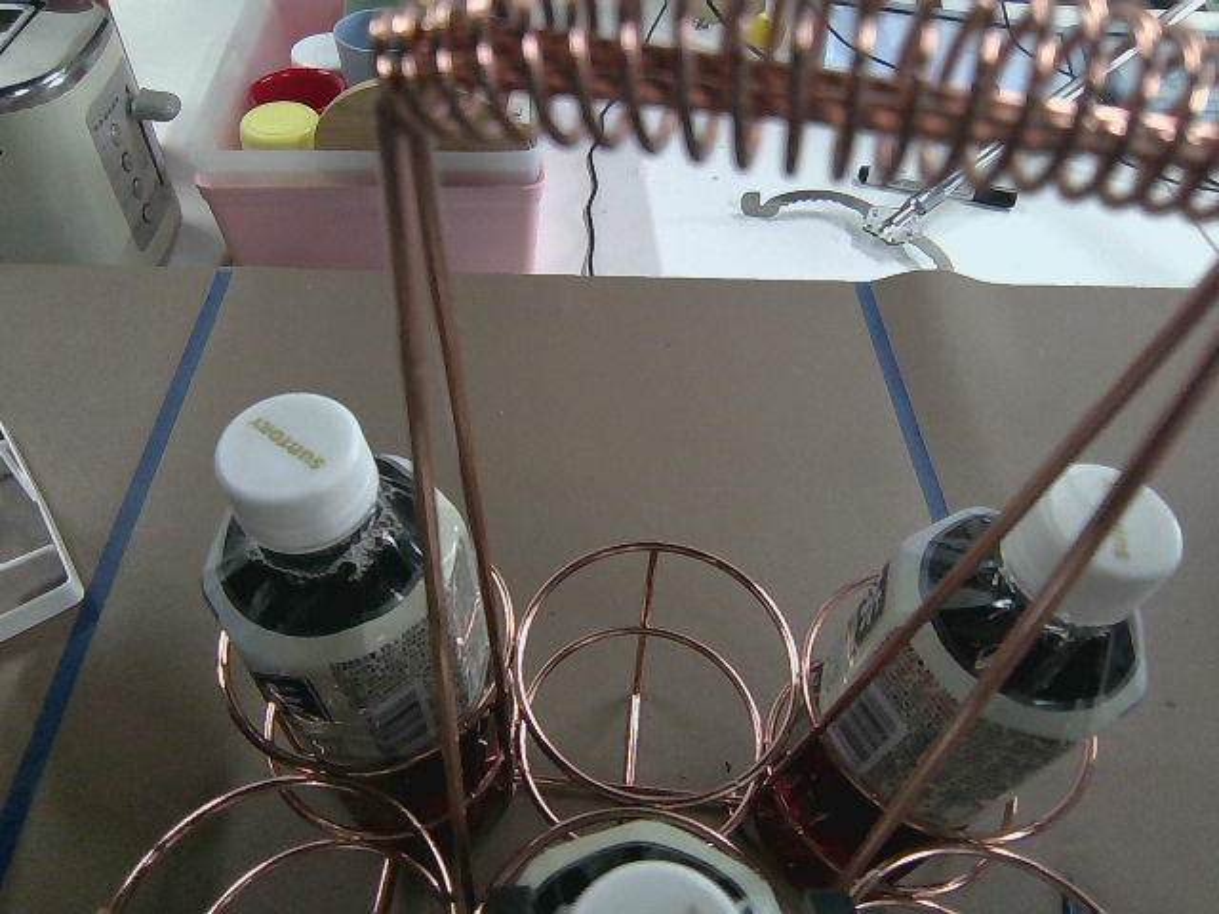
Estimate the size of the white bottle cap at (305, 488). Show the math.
Physical span ~ 3.3 cm
Edges: (264, 400), (331, 543)
Span in the image = sqrt((331 - 264)**2 + (543 - 400)**2) = 158 px
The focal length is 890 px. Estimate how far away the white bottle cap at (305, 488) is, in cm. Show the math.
Distance from the camera = focal length * physical span / span in the image = 890 * 3.3 / 158 = 18.6 cm
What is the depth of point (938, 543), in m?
0.222
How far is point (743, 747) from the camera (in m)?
0.370
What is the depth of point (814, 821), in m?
0.299
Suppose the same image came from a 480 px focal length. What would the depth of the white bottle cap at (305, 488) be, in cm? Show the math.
Distance from the camera = focal length * physical span / span in the image = 480 * 3.3 / 158 = 10.0 cm
